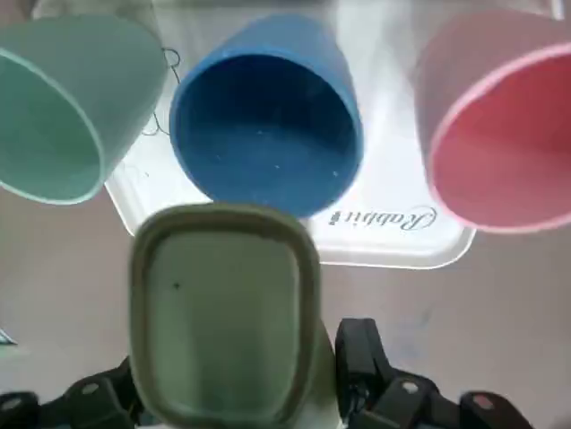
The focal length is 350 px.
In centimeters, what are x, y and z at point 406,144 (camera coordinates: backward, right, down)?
(-24.3, 8.5, -4.9)

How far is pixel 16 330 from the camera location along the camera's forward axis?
539 mm

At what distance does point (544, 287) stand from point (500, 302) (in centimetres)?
4.1

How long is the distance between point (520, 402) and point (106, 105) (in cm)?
60.7

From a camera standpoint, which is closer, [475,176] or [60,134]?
[475,176]

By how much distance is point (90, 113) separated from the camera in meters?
0.14

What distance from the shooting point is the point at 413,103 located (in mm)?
224

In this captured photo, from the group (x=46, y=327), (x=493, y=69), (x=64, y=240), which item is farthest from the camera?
(x=46, y=327)

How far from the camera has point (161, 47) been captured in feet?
0.73

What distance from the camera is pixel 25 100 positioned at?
0.19 m

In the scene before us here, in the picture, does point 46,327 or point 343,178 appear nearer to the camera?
point 343,178

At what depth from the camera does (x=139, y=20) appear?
0.695ft

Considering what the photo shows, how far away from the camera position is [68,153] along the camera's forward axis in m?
0.20

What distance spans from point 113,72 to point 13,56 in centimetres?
4.1

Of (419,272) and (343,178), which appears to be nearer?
(343,178)

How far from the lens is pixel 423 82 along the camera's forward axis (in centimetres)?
17.2

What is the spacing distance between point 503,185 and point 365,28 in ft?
0.38

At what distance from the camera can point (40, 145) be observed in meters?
0.19

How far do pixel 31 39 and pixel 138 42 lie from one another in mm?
63

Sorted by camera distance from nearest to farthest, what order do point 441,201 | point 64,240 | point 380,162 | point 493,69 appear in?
point 493,69 < point 441,201 < point 380,162 < point 64,240

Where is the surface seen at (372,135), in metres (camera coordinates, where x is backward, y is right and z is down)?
(-0.243, 0.061, -0.055)

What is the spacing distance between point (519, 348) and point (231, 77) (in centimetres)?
42.7

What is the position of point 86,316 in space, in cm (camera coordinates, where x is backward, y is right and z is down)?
(-47.8, -27.6, 14.1)
